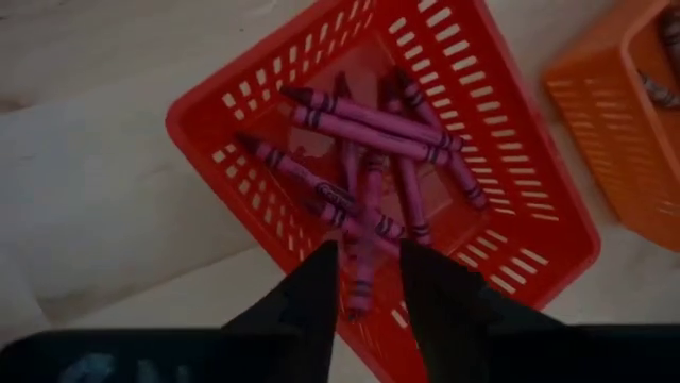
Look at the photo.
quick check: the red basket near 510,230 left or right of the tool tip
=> right
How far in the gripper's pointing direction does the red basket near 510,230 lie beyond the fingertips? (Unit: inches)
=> 2.8
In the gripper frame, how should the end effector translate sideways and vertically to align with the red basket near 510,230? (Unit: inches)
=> 3.2 to the right; 1.0 down
